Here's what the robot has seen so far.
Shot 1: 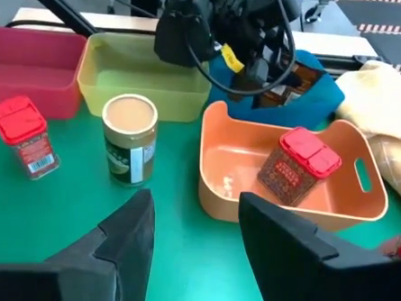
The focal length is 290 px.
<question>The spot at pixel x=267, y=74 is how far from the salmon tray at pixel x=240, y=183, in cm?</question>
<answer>14.6 centimetres.</answer>
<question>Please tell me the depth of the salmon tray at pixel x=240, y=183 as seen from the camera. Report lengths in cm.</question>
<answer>40.4 centimetres.</answer>
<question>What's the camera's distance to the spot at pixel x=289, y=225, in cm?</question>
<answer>7.7 centimetres.</answer>
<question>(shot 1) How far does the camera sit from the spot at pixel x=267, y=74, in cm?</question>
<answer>36.4 centimetres.</answer>
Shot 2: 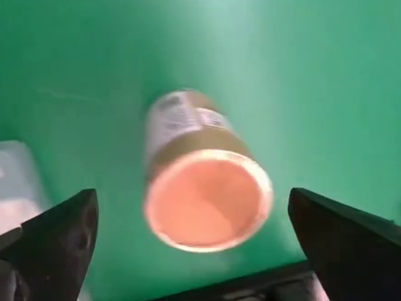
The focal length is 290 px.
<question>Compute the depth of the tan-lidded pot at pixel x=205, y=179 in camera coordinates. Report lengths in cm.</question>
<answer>14.2 centimetres.</answer>
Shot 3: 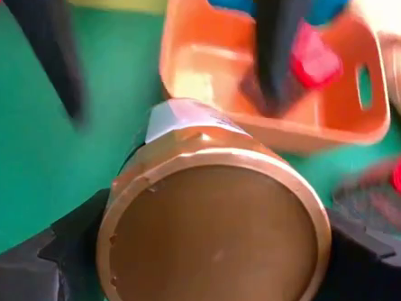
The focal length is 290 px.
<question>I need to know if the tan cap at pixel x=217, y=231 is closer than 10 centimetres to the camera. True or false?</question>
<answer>True.</answer>
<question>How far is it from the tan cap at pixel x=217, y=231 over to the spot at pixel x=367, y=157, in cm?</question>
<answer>33.6 centimetres.</answer>
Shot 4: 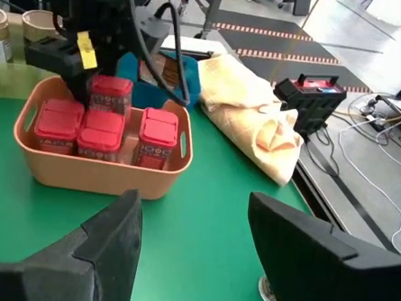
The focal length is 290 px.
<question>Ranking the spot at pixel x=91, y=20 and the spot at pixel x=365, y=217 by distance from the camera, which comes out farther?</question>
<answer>The spot at pixel x=365, y=217.</answer>
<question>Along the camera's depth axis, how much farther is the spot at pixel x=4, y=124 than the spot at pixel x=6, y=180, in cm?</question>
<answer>5.5 centimetres.</answer>
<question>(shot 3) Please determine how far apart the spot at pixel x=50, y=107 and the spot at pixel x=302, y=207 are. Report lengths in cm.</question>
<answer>28.5 centimetres.</answer>
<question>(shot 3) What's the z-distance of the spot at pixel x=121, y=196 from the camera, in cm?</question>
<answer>6.6 centimetres.</answer>
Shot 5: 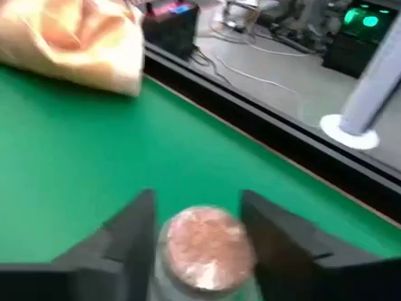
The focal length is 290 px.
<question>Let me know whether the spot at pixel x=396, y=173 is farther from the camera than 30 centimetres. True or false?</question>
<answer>False.</answer>
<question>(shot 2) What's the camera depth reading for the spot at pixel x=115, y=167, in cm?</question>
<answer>25.6 centimetres.</answer>
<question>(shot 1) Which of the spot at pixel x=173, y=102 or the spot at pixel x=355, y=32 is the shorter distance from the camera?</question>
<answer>The spot at pixel x=173, y=102.</answer>
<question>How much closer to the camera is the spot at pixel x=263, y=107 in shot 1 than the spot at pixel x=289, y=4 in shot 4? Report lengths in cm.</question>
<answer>425.8 centimetres.</answer>
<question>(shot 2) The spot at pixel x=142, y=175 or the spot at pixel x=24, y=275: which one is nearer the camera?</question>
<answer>The spot at pixel x=24, y=275.</answer>
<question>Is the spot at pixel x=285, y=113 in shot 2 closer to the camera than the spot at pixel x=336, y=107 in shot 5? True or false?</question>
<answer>True.</answer>
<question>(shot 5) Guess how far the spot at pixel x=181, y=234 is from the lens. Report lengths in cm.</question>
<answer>7.5 centimetres.</answer>
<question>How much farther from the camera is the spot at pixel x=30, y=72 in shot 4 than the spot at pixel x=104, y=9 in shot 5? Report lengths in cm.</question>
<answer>16.9 centimetres.</answer>
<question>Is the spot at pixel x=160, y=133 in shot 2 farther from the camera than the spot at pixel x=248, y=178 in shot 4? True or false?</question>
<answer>False.</answer>
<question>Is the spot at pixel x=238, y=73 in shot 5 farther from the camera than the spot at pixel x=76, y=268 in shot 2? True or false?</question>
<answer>True.</answer>
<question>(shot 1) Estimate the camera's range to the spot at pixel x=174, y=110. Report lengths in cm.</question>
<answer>42.9 centimetres.</answer>
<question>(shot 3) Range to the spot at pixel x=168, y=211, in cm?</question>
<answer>6.8 centimetres.</answer>
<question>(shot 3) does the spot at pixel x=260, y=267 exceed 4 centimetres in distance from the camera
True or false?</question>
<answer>True.</answer>
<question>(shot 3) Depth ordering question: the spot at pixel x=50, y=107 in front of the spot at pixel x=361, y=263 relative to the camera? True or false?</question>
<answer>False.</answer>
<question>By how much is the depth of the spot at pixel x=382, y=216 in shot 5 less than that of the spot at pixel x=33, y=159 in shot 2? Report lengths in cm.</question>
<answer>5.4 centimetres.</answer>
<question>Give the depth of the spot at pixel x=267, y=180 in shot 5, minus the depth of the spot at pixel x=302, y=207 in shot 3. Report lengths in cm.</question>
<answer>11.5 centimetres.</answer>
